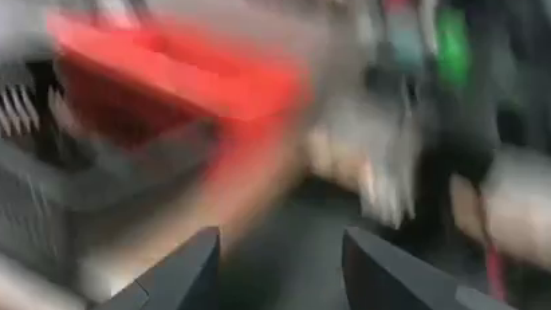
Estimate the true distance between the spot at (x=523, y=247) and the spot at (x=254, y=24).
about 445 mm
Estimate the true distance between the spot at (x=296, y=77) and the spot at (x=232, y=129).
about 94 mm
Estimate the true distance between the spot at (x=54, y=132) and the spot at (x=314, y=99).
about 198 mm
